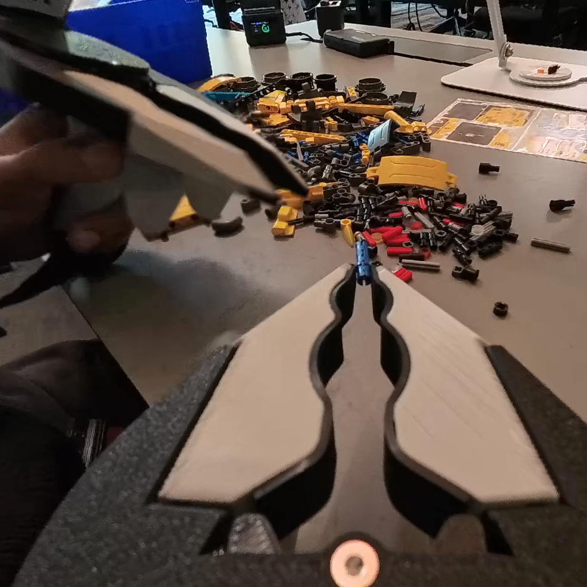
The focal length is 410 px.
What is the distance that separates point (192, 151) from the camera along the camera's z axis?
0.616 feet

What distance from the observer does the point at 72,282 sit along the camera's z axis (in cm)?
29.0

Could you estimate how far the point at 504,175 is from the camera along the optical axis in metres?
0.315

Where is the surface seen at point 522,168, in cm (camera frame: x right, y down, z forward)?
(19.5, -10.5, 31.8)

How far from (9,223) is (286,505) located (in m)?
0.248

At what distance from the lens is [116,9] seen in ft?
1.803

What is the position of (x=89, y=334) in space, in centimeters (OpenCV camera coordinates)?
(-44.9, 9.9, 103.4)

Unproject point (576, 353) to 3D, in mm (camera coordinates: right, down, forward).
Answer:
(137, 29, 173)

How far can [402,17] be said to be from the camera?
374.6 cm

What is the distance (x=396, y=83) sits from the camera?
1.797 ft

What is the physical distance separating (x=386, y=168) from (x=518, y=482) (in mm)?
286

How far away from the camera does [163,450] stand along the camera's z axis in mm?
76

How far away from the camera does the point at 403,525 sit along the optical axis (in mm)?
136

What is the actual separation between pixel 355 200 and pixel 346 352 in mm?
154

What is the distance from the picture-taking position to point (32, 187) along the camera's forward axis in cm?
23.6
